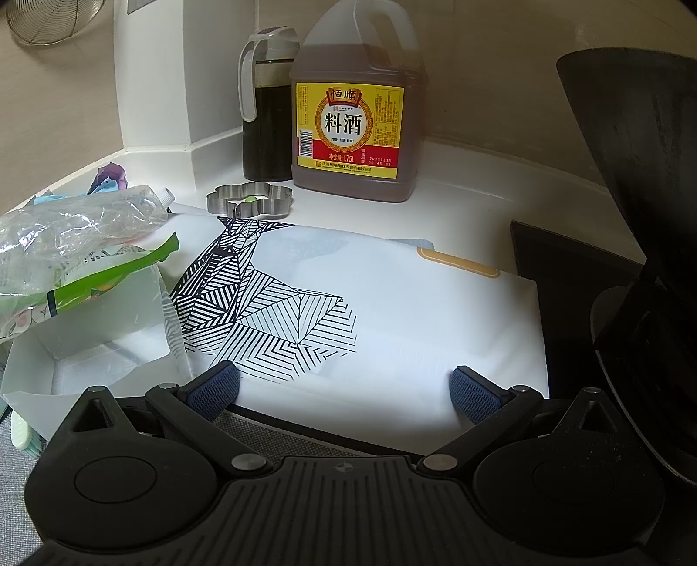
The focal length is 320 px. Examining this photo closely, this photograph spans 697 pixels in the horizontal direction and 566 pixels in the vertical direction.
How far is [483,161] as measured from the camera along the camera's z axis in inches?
13.82

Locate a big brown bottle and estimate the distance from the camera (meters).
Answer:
[355, 109], 0.276 meters

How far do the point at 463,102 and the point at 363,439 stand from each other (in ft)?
1.24

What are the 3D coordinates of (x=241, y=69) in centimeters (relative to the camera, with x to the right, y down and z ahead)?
(-11.1, -23.4, 27.5)

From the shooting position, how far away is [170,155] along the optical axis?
0.34 metres

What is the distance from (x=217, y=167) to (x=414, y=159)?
244 millimetres

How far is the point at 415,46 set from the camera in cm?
24.9

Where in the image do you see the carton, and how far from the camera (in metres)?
(96,353), 0.143 metres

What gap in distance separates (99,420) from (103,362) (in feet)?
0.30

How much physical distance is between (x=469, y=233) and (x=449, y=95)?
0.19 meters

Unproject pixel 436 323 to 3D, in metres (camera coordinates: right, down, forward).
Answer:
(0.045, 0.016, 0.158)

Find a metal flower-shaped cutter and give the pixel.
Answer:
(249, 200)

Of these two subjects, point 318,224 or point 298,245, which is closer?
point 298,245

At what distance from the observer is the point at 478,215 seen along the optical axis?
322 millimetres

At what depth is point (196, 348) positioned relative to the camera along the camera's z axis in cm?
15.3

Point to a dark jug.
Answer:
(268,104)

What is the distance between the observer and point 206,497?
0.04 meters

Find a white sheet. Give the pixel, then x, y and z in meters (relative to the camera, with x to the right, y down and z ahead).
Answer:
(370, 314), at (0.012, 0.012, 0.165)

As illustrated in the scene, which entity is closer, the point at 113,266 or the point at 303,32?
the point at 113,266

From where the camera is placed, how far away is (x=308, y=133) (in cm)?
30.9

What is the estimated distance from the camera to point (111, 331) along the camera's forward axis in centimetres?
14.8

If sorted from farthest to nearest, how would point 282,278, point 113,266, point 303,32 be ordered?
point 303,32
point 282,278
point 113,266
